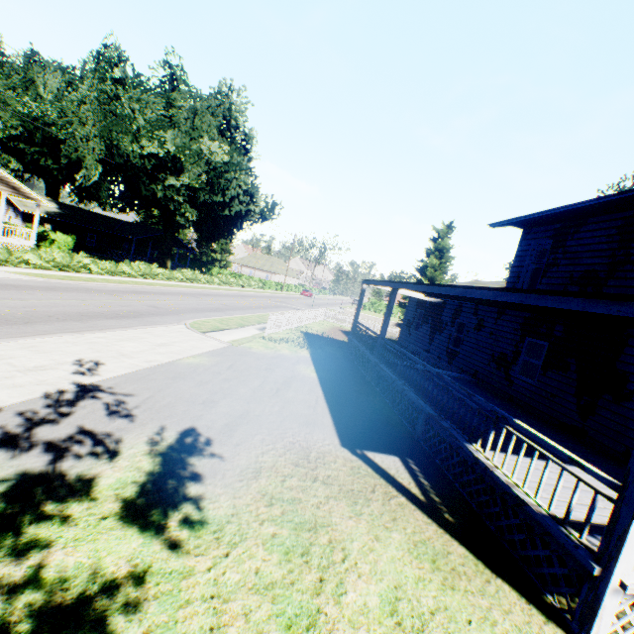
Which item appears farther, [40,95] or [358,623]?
[40,95]

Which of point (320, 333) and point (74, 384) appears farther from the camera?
point (320, 333)

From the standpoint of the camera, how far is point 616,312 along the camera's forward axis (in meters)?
4.39

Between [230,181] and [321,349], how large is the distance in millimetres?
23781

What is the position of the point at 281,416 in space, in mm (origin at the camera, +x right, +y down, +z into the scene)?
(-915, 2591, 8250)

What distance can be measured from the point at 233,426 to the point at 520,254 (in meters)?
13.4

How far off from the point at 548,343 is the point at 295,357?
9890 mm

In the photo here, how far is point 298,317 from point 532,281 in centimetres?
1477

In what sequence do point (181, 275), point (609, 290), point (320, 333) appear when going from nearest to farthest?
point (609, 290), point (320, 333), point (181, 275)

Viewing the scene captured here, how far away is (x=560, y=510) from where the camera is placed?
5180 mm

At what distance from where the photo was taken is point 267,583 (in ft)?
12.3

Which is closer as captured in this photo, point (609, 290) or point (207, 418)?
point (207, 418)

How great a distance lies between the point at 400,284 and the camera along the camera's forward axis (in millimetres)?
12477

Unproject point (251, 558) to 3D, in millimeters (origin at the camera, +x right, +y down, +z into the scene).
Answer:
(-837, 3065, 4027)

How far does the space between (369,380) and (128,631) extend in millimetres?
11492

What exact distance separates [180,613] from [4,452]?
3.78 meters

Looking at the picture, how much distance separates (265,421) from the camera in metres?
7.77

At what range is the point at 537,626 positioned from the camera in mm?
4066

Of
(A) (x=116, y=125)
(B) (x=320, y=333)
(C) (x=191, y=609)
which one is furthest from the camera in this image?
(A) (x=116, y=125)

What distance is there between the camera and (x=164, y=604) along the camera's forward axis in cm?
327

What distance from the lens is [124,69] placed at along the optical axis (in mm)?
28594

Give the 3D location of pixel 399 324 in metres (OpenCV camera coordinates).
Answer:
(11.89, 1.07, 45.56)

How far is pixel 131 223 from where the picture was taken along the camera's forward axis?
4975 centimetres
